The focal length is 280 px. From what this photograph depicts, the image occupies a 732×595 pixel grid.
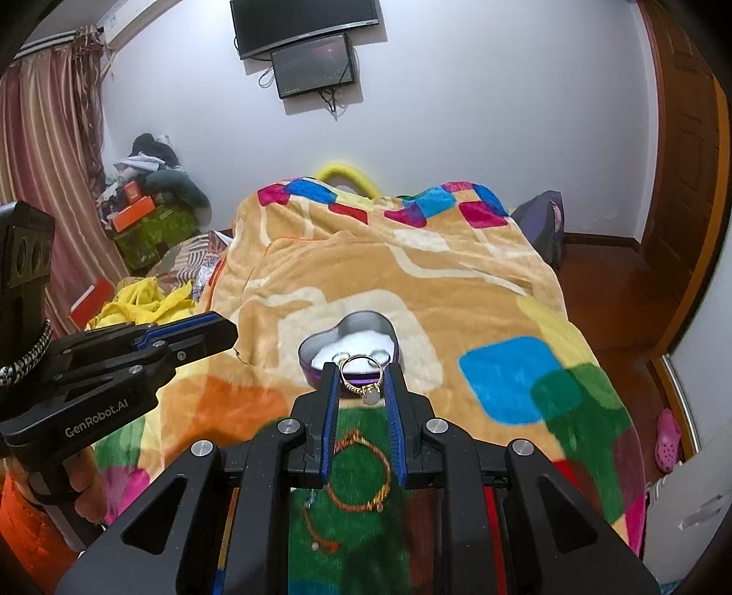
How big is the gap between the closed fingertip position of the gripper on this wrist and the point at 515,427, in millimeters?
153

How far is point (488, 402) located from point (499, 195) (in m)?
1.49

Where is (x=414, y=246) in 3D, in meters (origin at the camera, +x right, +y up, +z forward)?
(0.128, 0.126, 0.611)

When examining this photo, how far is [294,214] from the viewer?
0.66 meters

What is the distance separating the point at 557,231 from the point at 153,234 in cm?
220.2

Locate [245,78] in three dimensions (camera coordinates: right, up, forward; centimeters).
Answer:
(-60.5, 122.4, 109.4)

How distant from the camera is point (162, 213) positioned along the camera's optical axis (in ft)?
4.48

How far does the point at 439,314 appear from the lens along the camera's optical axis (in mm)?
318

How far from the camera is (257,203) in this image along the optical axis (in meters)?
0.70

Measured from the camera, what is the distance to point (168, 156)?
134.0 centimetres

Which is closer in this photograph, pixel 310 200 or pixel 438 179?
pixel 310 200

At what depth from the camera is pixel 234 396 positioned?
0.27 metres

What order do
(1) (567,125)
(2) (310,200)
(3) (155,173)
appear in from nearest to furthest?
(2) (310,200)
(1) (567,125)
(3) (155,173)

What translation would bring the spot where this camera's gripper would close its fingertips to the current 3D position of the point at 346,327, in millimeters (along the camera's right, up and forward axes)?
(-13, 9, 180)

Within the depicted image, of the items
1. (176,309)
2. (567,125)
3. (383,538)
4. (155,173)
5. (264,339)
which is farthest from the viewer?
(155,173)

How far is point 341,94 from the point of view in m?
1.14

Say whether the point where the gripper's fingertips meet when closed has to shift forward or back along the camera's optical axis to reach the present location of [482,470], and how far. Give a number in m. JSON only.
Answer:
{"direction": "back", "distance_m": 0.068}

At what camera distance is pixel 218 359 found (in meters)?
0.28

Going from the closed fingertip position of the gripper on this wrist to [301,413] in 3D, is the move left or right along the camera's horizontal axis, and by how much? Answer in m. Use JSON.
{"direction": "left", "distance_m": 0.019}

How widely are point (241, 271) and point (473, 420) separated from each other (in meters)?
0.57

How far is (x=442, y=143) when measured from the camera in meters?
1.23

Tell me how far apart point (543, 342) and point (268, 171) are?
161.4 centimetres

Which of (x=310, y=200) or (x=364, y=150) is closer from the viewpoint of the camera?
(x=310, y=200)

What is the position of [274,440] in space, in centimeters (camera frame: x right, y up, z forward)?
(-2.3, -3.9, 7.0)

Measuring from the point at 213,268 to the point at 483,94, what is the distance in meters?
1.42

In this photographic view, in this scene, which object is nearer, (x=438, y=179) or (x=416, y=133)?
(x=416, y=133)

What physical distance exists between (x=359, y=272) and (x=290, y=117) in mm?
1317
